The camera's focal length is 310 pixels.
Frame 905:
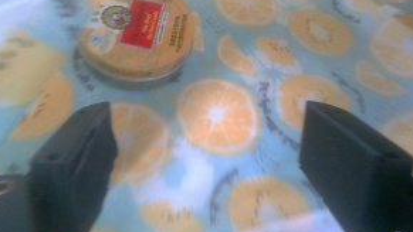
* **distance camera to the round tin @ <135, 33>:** 17.8cm.
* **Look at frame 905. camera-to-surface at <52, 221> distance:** 6.6cm.
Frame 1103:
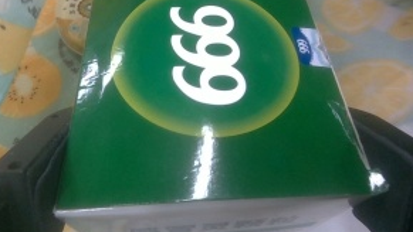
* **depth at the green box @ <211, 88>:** 7.2cm.
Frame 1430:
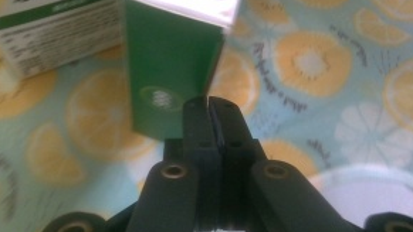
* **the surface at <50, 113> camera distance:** 14.4cm.
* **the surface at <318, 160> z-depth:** 16.6cm.
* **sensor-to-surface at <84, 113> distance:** 14.7cm.
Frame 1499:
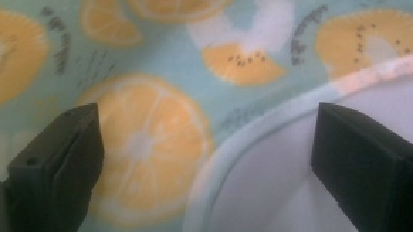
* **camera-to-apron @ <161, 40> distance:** 12.0cm.
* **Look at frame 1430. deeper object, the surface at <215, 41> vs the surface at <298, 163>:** The surface at <298, 163>.
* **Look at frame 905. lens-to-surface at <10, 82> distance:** 16.1cm.
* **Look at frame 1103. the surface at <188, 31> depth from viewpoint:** 7.9cm.
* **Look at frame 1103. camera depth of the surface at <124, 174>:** 6.2cm.
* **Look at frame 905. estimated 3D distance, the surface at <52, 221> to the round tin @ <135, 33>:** 13.4cm.
